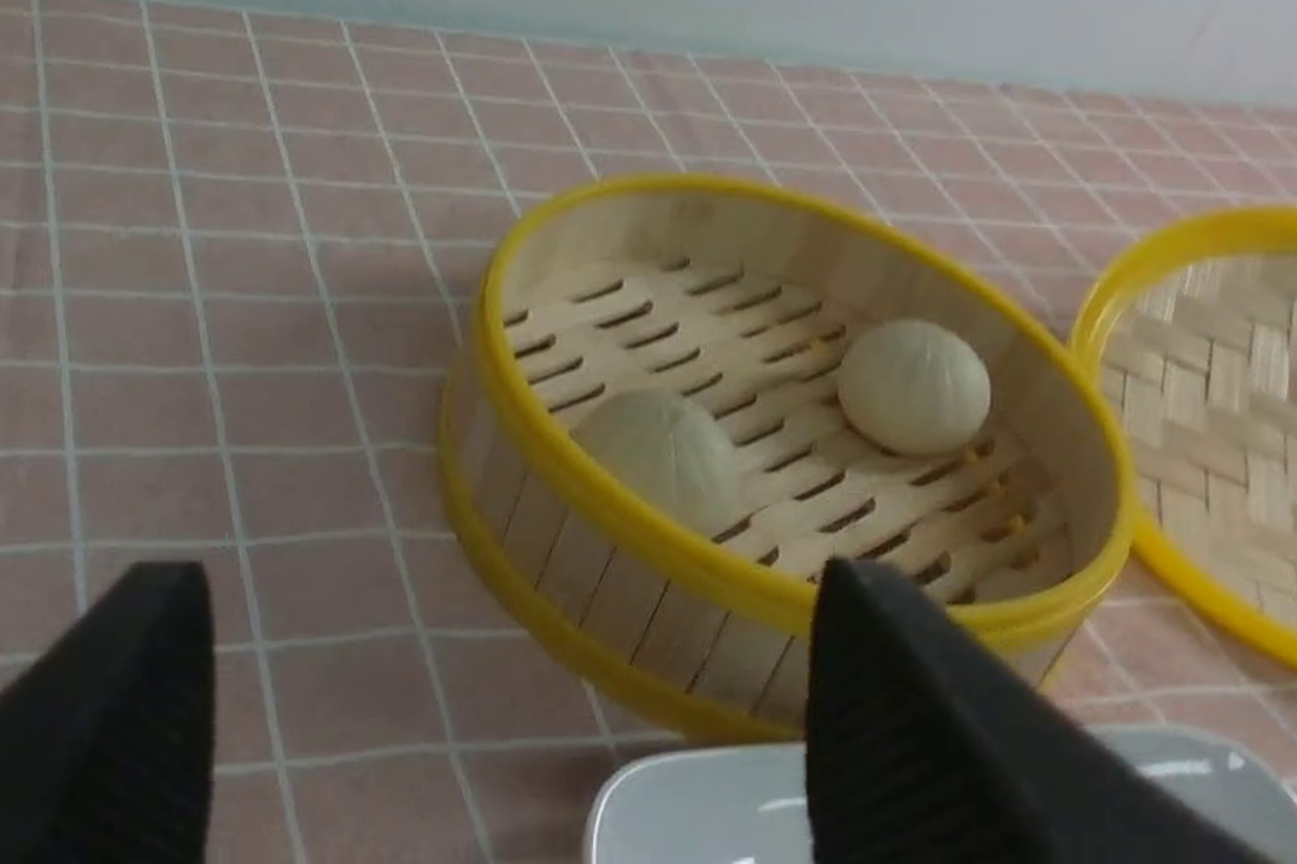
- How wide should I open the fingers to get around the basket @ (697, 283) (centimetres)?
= 20.2
